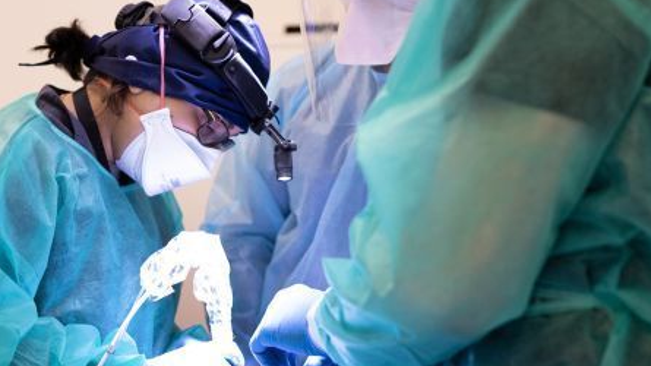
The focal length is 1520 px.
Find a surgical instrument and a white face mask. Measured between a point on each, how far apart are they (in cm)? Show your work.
Surgical instrument: at (164, 284), depth ≈ 220.9 cm
White face mask: at (166, 155), depth ≈ 228.4 cm
Gap across the image ≈ 19.2 cm
Depth gap = 228.4 - 220.9 = 7.5 cm
Straight-line distance = √(gap across the image² + depth gap²) = √(19.2² + 7.5²) = 20.6 cm
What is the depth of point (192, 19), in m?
2.203
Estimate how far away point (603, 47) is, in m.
1.544
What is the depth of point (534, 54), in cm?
153.5
